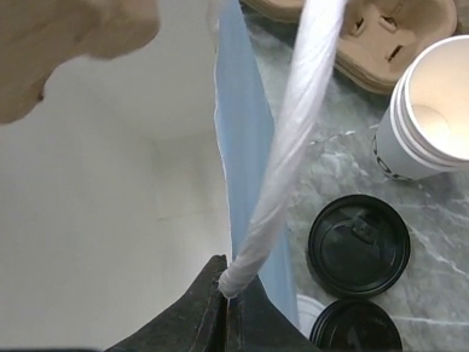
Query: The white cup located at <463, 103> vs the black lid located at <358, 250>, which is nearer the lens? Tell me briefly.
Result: The white cup sits closer.
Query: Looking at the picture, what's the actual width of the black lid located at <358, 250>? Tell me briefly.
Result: About 9 centimetres across.
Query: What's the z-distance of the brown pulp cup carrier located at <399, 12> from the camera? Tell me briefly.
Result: 44 centimetres from the camera.
